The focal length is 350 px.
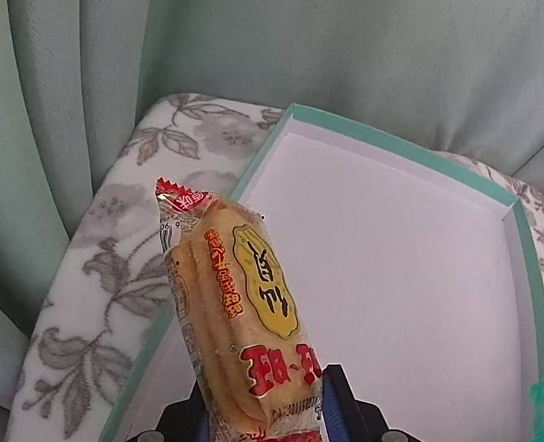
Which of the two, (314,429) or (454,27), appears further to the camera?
(454,27)

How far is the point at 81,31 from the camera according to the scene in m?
0.167

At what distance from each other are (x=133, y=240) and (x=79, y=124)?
0.284ft

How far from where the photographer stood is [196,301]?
10.4 centimetres

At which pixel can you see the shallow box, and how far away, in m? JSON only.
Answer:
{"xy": [537, 287], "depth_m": 0.203}

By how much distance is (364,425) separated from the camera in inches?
3.04

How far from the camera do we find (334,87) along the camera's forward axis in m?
0.309

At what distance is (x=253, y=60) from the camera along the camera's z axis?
0.297 m

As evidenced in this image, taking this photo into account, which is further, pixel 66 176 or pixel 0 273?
pixel 66 176

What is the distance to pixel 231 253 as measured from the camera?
109mm

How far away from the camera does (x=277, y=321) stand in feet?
0.345

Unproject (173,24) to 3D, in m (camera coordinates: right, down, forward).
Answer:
(-0.085, -0.181, 0.271)

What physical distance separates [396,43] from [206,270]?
0.876 ft

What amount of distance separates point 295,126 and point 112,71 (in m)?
0.154

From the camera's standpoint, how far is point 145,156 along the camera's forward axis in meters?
0.268

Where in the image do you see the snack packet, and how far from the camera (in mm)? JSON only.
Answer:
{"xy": [244, 327], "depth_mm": 95}

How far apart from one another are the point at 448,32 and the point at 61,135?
0.304 metres

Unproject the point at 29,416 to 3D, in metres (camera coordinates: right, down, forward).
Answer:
(-0.125, 0.093, 0.125)

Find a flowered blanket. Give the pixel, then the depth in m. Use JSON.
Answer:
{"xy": [82, 304], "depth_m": 0.175}
